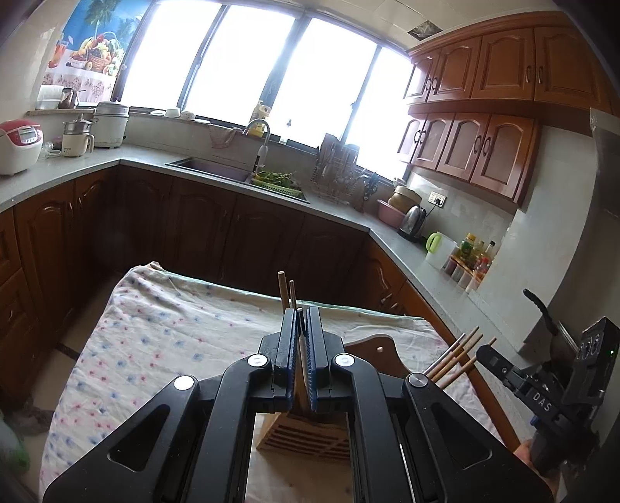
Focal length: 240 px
Estimate the camera's range to the point at (120,278). A rough figure will do.
1.20 metres
Which one is farther, camera-wise: the cloth-covered table seen at (163,333) or the sink seen at (217,166)?
The sink
Distance from camera to the point at (231,197) minus distance to the slotted wooden holder seen at (306,433): what is it? A rough figure will do.
0.92 metres
Estimate the true distance between the sink seen at (217,166) and the slotted wooden holder seen at (306,433). A rough figure will do.
1.53 metres
